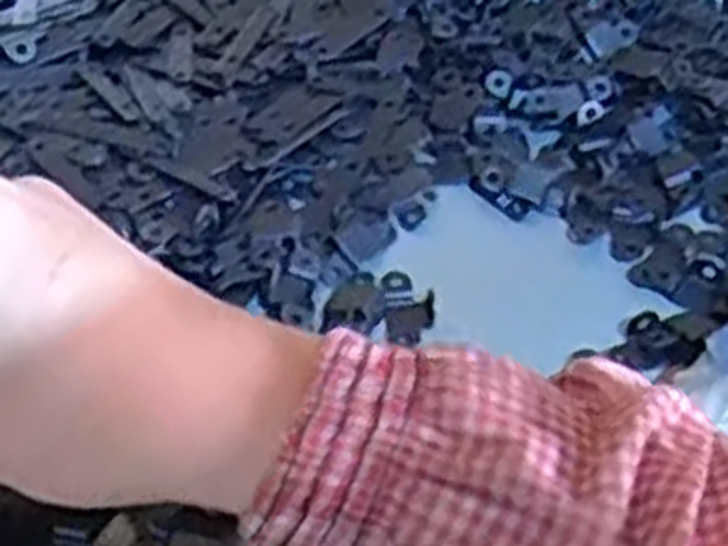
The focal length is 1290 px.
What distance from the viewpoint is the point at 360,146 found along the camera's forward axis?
18.76 inches

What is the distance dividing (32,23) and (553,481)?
0.325m

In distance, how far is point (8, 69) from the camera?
0.491 metres

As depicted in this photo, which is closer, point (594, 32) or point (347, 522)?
point (347, 522)

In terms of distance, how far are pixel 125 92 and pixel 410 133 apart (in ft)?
0.350

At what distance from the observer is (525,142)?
48.5cm

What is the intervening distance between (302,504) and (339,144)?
0.732 ft

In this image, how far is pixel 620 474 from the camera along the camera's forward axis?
27.3cm

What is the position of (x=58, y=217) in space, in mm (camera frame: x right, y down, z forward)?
(-68, -12, 292)

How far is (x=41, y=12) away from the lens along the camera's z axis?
0.518 m

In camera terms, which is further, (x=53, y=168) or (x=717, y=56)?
(x=717, y=56)

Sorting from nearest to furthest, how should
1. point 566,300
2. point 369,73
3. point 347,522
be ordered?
point 347,522
point 566,300
point 369,73

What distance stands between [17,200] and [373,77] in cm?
23.6

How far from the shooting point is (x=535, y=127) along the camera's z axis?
1.603ft

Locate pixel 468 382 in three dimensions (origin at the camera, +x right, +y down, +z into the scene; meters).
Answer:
(0.023, 0.024, 0.286)

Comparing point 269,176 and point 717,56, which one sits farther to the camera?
point 717,56

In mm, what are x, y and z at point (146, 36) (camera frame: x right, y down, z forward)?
(-86, -93, 514)

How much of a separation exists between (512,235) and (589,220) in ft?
0.092

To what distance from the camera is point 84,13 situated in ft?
1.711

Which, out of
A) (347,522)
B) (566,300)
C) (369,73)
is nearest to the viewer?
(347,522)

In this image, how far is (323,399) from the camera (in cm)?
27.8

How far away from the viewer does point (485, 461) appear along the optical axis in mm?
269

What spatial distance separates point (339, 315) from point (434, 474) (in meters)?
0.148
